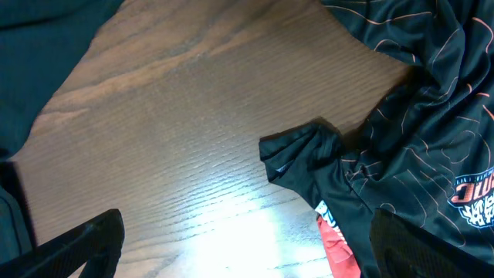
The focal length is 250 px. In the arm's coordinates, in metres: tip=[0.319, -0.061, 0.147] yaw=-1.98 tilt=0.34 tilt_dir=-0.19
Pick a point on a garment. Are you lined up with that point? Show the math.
Garment: at (415, 172)
Going straight down, the gripper lands at: (257, 157)
Error right in the image ≈ 0.139 m
Error up in the image ≈ -0.005 m
Image right, in the arm's axes = (cos(yaw), sin(yaw)) = (cos(-1.98), sin(-1.98)) = (-0.398, -0.917)
Image up, in the arm's axes = (-sin(yaw), cos(yaw)) = (0.917, -0.398)
Move = error right · image right + error up · image up = 0.139 · (-0.398, -0.917) + (-0.005) · (0.917, -0.398) = (-0.060, -0.125) m
Target = tip + move = (0.319, -0.061) + (-0.060, -0.125) = (0.259, -0.186) m
Distance to move = √((-0.060)² + (-0.125)²) = 0.139 m
Lined up (within 0.02 m)? 0.139 ≥ 0.02, so no
